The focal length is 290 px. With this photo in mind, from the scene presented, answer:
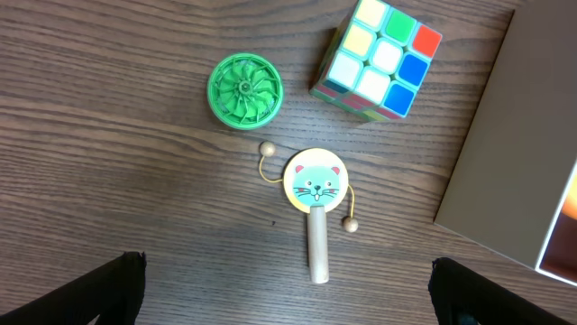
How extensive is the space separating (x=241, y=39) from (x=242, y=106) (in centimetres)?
5.7

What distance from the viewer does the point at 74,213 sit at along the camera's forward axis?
212mm

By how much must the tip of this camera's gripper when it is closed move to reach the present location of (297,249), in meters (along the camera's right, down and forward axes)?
(0.007, 0.036, 0.140)

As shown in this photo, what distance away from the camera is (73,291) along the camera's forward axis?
0.067 meters

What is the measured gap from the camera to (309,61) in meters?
0.224

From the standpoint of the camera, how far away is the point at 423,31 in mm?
175

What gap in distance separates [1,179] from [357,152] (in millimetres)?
260

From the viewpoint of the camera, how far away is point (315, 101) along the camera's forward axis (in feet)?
0.746

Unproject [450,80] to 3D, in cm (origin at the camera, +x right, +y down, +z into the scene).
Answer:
(13.2, -6.8, 24.0)

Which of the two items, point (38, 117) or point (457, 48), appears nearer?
point (38, 117)

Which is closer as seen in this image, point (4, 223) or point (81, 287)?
point (81, 287)

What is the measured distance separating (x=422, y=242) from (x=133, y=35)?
0.278m

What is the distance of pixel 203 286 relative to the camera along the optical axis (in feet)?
0.750

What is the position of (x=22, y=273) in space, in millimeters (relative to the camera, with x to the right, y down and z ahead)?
(-195, 80, 211)

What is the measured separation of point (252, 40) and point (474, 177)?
197mm

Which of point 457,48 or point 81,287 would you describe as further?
point 457,48

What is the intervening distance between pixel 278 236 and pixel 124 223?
116mm

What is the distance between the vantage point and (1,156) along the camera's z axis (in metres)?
0.203

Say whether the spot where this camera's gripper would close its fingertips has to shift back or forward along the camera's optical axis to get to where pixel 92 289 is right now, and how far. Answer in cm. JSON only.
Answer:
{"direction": "back", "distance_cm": 2.5}

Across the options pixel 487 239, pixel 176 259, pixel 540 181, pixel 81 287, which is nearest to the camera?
pixel 81 287

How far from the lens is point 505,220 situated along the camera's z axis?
18.3 cm

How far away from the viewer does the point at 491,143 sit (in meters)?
0.216

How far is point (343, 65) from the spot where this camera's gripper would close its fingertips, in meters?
0.123

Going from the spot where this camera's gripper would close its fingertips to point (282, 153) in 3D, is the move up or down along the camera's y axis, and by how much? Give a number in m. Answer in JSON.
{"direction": "up", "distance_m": 0.042}

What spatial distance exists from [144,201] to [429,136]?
23.1 cm

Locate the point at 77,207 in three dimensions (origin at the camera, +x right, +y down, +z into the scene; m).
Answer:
(-0.156, 0.032, 0.212)

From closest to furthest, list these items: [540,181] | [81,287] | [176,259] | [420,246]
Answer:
[81,287] < [540,181] < [176,259] < [420,246]
